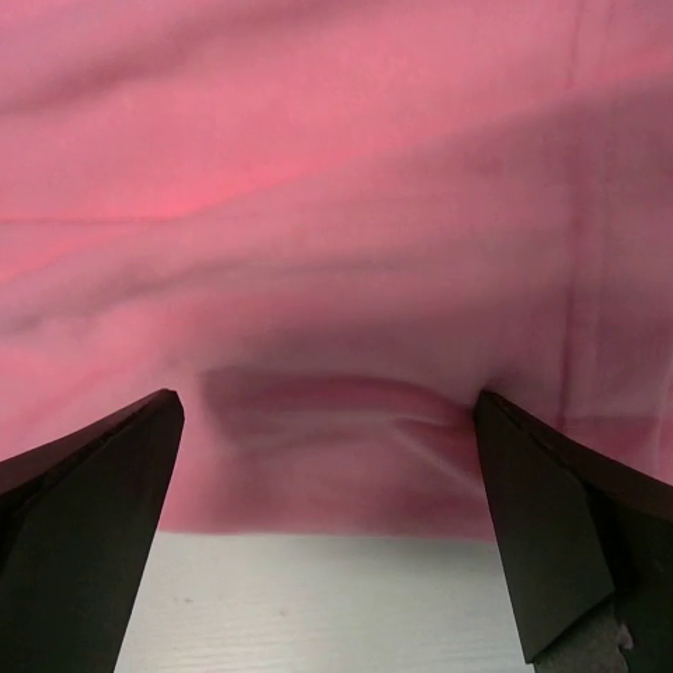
How far must you still advance to be level with the pink cloth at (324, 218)? Roughly is fine.
=> Approx. 3 cm
